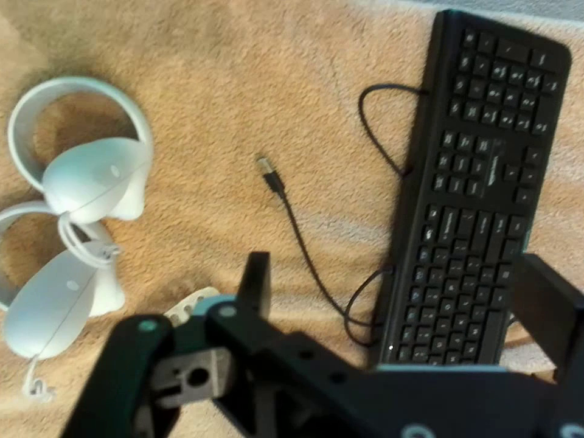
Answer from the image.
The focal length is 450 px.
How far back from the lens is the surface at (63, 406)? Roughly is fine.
39 centimetres.

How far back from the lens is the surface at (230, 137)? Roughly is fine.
36 centimetres.

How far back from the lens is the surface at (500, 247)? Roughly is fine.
41 centimetres.

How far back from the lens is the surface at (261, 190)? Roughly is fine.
37 centimetres.

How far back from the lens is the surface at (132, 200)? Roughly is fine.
31 centimetres.

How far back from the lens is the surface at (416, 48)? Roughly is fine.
37 centimetres.

